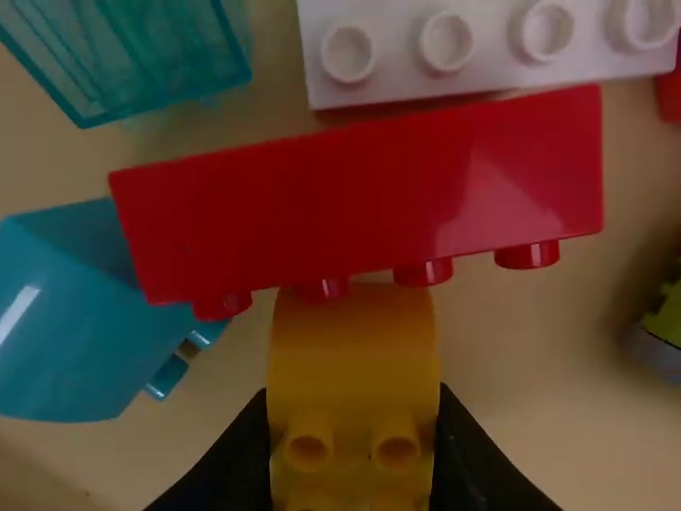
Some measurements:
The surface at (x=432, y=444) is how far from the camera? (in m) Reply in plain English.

In camera coordinates, the surface at (x=432, y=444) has a depth of 0.077 meters.

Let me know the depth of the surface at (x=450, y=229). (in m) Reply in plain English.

The surface at (x=450, y=229) has a depth from the camera of 0.056 meters.

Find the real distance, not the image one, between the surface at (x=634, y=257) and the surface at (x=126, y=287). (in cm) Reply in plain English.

The surface at (x=634, y=257) and the surface at (x=126, y=287) sit about 10.5 centimeters from each other.

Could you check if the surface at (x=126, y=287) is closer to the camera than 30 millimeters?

No

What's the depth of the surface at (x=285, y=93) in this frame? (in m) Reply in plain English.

From the viewpoint of this photo, the surface at (x=285, y=93) is 0.086 meters away.

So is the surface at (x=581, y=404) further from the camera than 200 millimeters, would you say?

No

